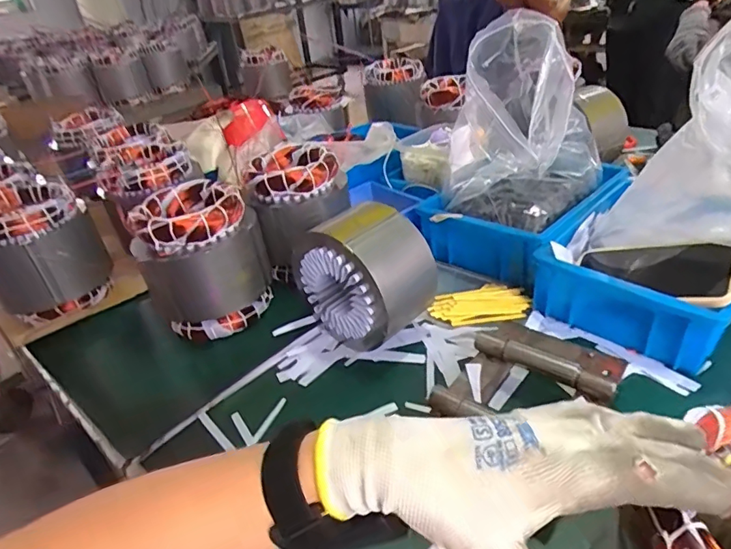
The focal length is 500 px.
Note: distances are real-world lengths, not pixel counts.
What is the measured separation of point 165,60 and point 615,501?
204.0cm

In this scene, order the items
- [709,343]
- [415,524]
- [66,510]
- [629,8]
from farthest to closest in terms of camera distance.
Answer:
[629,8] → [709,343] → [66,510] → [415,524]

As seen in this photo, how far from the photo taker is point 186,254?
564 mm

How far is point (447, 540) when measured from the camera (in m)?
0.234

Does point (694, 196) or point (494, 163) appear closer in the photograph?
point (694, 196)

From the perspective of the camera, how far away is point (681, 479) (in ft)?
0.705

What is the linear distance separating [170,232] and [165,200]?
0.108m

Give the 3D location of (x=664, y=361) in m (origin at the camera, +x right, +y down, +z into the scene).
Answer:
(0.319, 0.093, 0.535)

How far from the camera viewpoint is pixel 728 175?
1.559 ft

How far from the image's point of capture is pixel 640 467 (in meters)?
0.221

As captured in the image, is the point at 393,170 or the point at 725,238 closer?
the point at 725,238

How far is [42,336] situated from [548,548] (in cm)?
67.0

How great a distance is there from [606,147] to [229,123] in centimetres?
69.4

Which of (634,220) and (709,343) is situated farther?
(634,220)

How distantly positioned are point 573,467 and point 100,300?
0.723 metres

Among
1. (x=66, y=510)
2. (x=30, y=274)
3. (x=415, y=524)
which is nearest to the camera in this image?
(x=415, y=524)

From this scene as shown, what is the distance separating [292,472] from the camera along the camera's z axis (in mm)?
266

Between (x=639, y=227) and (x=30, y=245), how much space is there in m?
0.772

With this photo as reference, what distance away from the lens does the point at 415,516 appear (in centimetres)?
24.0

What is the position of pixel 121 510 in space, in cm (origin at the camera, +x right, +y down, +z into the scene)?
(-14.1, 13.6, 29.0)

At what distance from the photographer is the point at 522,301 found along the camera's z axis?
643mm

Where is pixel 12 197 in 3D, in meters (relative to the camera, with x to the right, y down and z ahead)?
(-0.533, -0.117, 0.757)

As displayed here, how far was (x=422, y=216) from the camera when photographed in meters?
0.719
